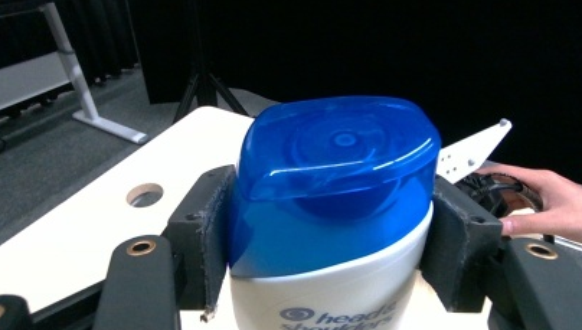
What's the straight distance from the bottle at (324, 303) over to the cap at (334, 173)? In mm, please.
34
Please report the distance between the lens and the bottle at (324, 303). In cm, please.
7.6
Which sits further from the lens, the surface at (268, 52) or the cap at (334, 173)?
surface at (268, 52)
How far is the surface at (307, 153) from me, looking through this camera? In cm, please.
7.0
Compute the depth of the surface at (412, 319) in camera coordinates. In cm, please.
32.3
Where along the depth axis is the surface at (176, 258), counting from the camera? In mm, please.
69
